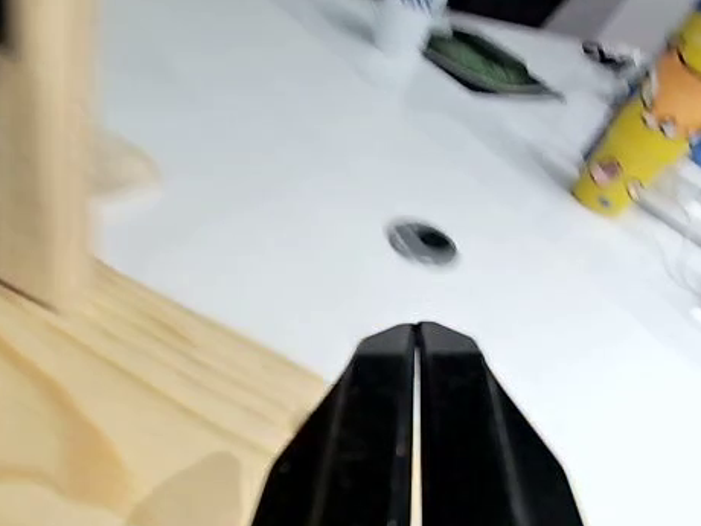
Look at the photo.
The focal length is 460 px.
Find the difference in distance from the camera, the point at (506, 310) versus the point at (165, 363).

By about 0.129 m.

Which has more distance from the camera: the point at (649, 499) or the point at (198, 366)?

I think the point at (649, 499).

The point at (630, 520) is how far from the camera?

Roughly 0.210 m.

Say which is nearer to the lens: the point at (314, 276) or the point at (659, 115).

The point at (314, 276) is closer.

